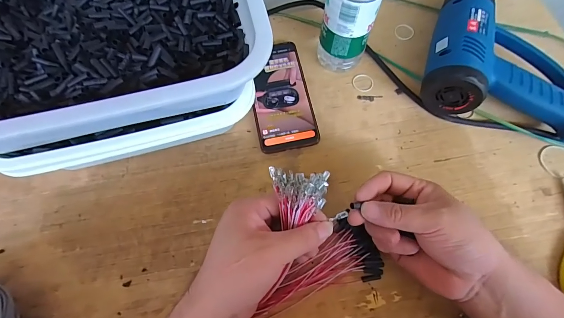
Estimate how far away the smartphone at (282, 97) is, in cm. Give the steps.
Edge pixels: (274, 44), (296, 148)
Physical size across the view ≈ 14.5 cm
Apparent size = √((296 - 274)² + (148 - 44)²) = 106 px
Focal length ≈ 310 px
Depth = focal length × physical size / apparent size = 310 × 14.5 / 106 = 42.4 cm
